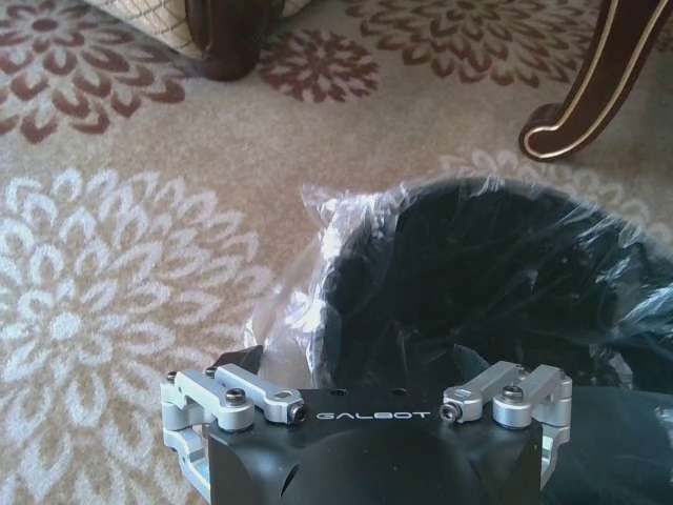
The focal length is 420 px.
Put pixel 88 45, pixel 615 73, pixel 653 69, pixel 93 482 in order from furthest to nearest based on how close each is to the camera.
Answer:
pixel 653 69
pixel 88 45
pixel 615 73
pixel 93 482

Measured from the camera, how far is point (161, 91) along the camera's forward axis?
640mm

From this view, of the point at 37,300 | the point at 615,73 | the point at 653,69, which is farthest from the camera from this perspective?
the point at 653,69

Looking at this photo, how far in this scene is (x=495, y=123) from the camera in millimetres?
699

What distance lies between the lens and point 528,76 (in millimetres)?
790

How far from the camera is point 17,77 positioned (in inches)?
24.22

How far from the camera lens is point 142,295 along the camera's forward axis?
45.6 centimetres

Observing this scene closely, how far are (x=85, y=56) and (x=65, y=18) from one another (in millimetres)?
118

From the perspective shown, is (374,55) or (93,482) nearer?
(93,482)

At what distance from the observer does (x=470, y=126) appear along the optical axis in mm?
685

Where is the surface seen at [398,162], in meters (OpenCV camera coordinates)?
(0.087, -0.143, 0.618)

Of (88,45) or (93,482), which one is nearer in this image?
(93,482)

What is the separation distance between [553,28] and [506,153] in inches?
18.34

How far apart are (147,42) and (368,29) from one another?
1.335ft

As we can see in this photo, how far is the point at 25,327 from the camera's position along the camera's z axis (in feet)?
1.38

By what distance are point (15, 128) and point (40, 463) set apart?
448 millimetres

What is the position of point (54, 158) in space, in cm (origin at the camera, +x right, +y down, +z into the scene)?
(-37.8, -13.3, 54.3)

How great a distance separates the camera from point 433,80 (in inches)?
29.28

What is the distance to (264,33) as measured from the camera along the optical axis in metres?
0.66

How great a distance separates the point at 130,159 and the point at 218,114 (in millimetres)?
147

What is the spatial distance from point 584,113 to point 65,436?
726mm

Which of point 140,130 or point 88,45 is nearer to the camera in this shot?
point 140,130

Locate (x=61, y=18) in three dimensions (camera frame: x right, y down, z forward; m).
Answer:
(-0.478, -0.412, 0.705)
